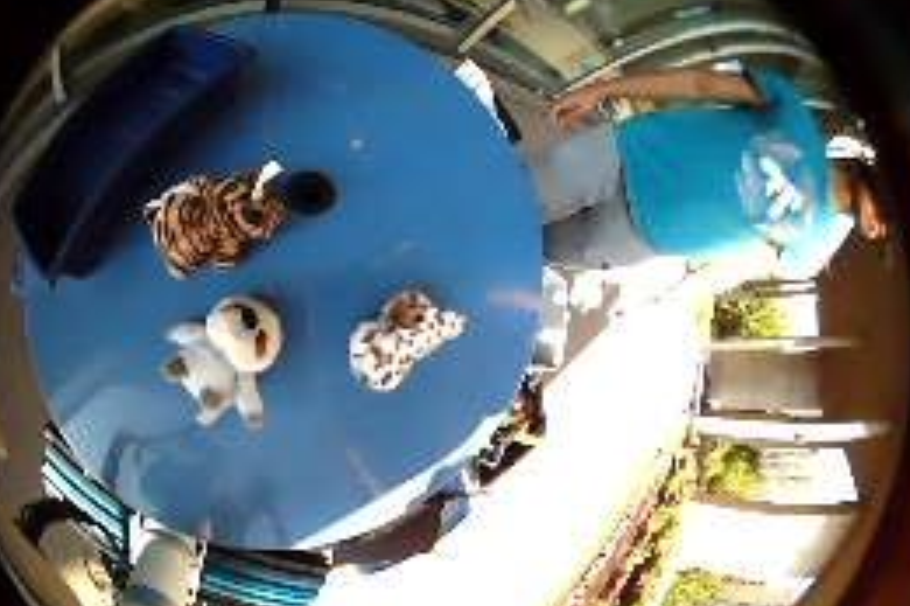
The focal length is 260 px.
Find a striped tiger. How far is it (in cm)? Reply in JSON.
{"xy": [211, 218], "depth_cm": 22.4}
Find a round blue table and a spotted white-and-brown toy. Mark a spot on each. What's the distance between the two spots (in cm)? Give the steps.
Round blue table: at (421, 173), depth ≈ 43.7 cm
Spotted white-and-brown toy: at (404, 338), depth ≈ 33.7 cm
Offset across the image ≈ 29.8 cm
Depth offset = 43.7 − 33.7 = 10.0 cm
Distance = √(offset across the image² + depth offset²) = √(29.8² + 10.0²) = 31.4 cm
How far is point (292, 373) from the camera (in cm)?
32.9
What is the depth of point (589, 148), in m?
0.506
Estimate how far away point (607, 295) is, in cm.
244.8
